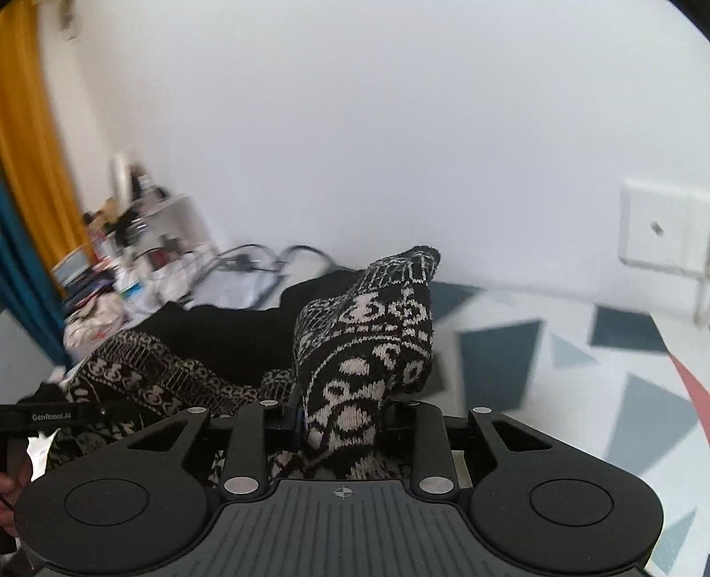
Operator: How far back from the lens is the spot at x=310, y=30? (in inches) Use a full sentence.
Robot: Measured from the camera, the spot at x=310, y=30 is 12.4 inches away.
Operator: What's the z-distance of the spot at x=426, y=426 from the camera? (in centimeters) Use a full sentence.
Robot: From the lens, the spot at x=426, y=426 is about 8.0 centimeters away.
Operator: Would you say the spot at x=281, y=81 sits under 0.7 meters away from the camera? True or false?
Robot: True.
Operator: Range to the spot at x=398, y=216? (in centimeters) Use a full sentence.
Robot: Measured from the camera, the spot at x=398, y=216 is 45.0 centimeters away.
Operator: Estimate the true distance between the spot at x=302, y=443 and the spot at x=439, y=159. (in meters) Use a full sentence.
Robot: A straight line from the spot at x=302, y=443 to the spot at x=439, y=159 would be 0.368 meters long.
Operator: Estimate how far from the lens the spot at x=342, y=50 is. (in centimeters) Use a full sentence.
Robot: From the viewpoint of this photo, the spot at x=342, y=50 is 31.8 centimeters away.
